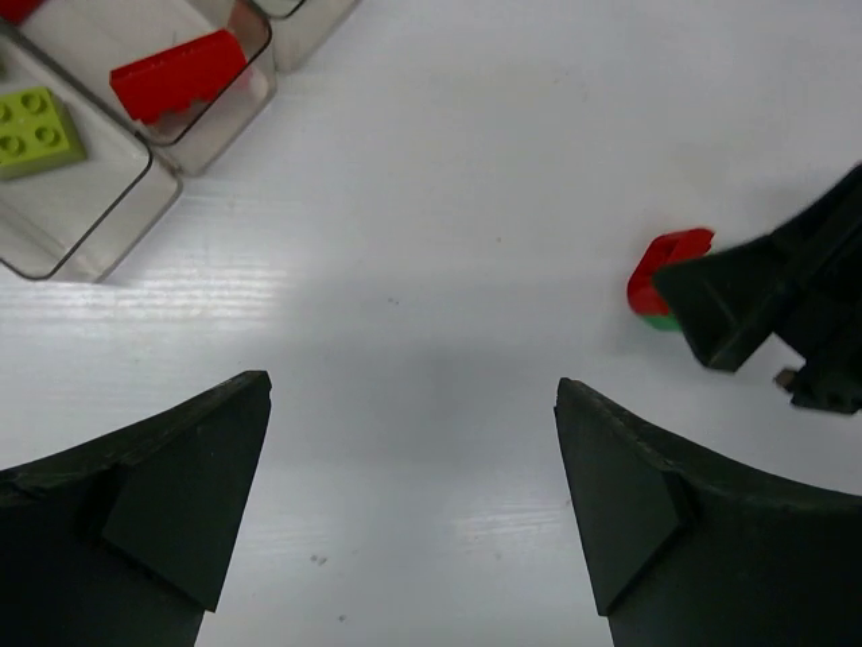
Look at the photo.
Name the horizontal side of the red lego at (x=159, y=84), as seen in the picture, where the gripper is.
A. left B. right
B.

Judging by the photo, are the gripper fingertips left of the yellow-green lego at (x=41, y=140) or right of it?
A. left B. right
B.

